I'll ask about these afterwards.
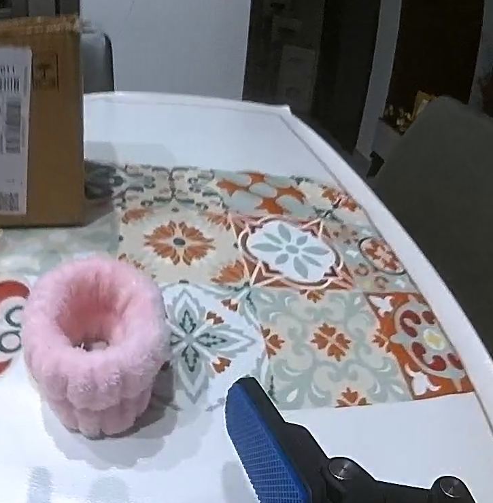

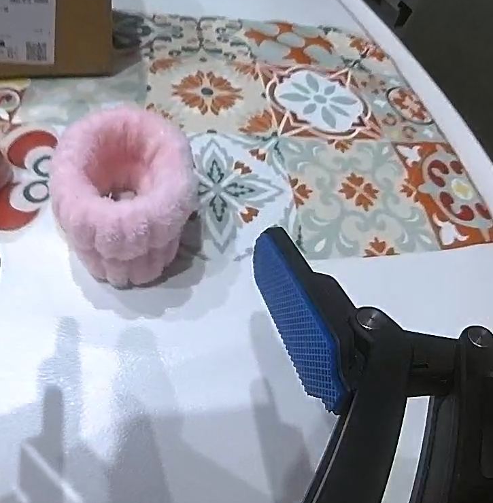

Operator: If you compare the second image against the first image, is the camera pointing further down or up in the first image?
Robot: up
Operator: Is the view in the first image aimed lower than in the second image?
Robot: no
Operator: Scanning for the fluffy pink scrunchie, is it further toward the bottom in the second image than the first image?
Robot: no
